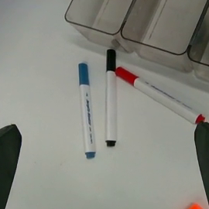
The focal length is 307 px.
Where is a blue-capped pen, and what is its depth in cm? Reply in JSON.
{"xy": [86, 108], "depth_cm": 38.5}
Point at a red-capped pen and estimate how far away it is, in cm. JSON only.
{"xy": [159, 95], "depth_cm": 35.5}
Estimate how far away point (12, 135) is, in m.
0.140
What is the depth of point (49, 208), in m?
0.373
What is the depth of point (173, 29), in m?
0.375
